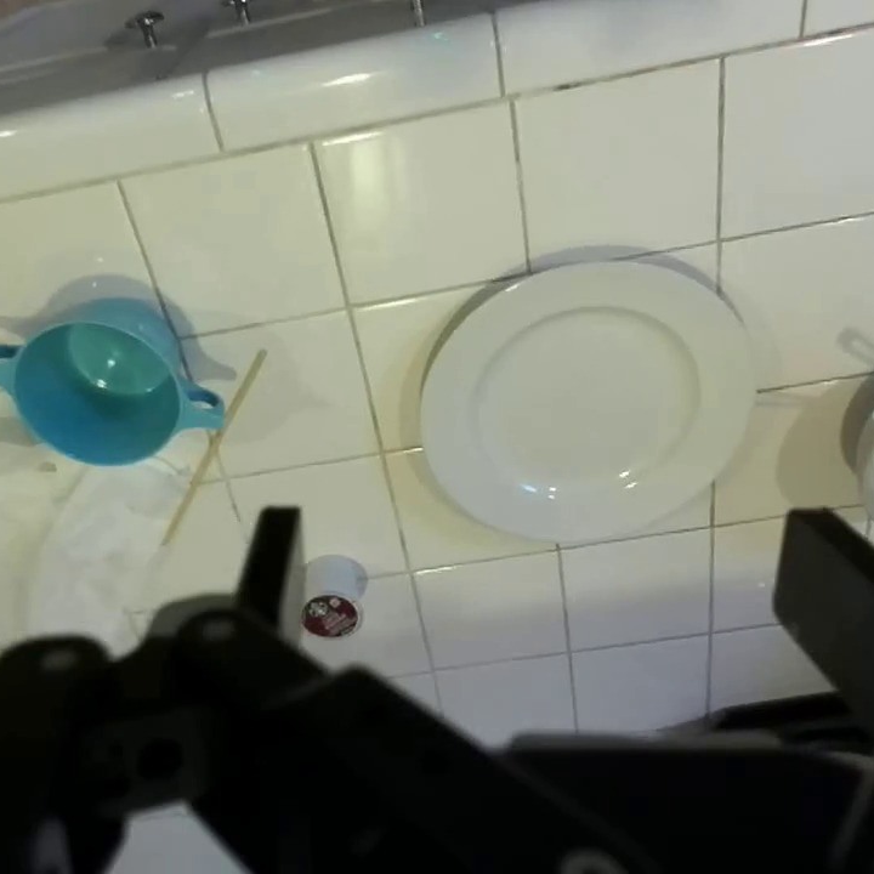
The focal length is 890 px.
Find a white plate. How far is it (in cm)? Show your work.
Location: (590, 399)
Endpoints: (418, 430), (754, 371)
Size in pixels = √((754 − 418)² + (430 − 371)²) = 341 px
Actual size ≈ 21.4 cm
Distance = focal length × actual size / size in pixels = 890 × 21.4 / 341 = 55.9 cm
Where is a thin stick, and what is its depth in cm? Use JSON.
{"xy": [213, 450], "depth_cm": 61.2}
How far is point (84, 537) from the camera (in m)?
0.650
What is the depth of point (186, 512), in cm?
64.9
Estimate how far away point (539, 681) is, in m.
0.750
